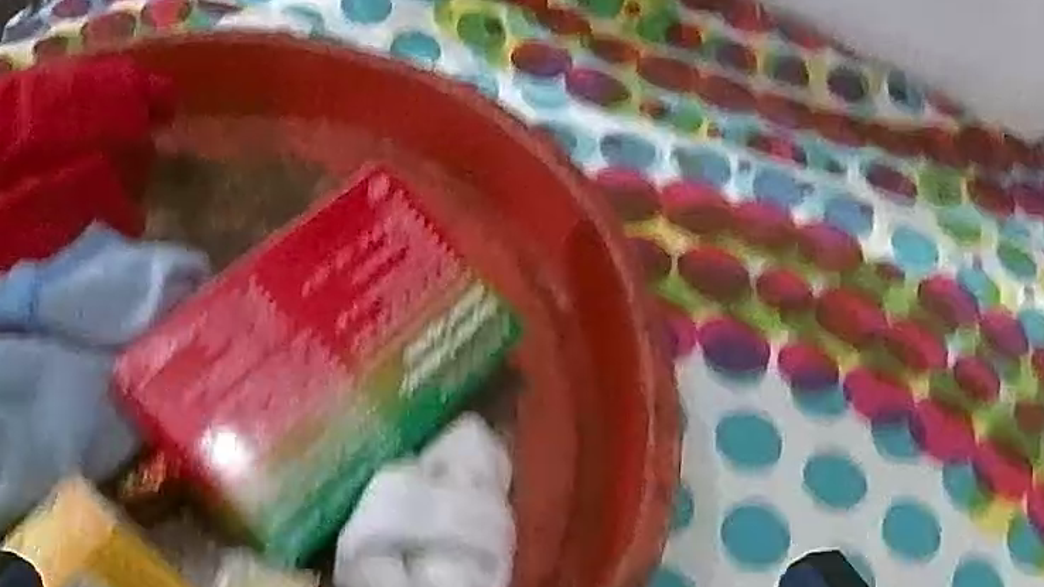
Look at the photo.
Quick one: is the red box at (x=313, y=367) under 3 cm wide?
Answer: No.
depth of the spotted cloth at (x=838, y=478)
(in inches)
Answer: About 10.6 in from the camera.
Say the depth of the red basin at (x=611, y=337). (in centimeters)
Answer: 27.7 cm, roughly.
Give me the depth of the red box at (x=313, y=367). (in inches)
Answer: Around 9.4 in.
